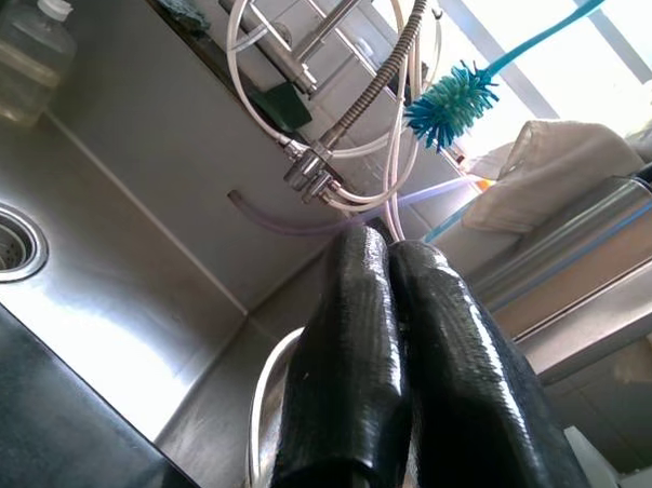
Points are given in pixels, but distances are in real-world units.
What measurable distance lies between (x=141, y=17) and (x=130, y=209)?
257 millimetres

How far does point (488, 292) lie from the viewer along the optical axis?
0.39m

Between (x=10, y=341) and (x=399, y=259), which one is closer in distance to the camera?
(x=399, y=259)

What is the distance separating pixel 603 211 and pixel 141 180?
56.4 cm

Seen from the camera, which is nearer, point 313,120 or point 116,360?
point 116,360

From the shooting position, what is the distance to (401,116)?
0.50 meters

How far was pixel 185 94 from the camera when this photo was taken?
1.834 ft

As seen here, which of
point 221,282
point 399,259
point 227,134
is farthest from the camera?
point 221,282

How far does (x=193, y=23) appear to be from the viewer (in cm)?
53.3

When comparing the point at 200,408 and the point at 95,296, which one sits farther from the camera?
the point at 95,296

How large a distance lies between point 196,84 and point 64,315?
31.9 centimetres

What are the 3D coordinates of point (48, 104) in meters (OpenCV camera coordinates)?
(-0.363, -0.183, 0.551)

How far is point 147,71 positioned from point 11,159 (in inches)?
7.87

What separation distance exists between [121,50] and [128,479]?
561 mm

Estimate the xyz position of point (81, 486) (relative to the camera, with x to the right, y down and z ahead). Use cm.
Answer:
(-8.1, 8.1, 14.2)

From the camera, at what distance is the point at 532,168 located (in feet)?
1.46

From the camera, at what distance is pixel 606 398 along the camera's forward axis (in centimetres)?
65.0

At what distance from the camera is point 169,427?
0.44m

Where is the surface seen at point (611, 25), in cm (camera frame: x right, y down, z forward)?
(33.8, -26.0, 51.1)

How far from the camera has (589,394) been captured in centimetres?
65.3

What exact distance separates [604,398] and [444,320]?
2.429 feet

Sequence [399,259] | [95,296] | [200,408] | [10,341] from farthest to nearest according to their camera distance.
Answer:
[95,296] > [200,408] > [10,341] > [399,259]

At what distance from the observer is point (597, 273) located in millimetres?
344
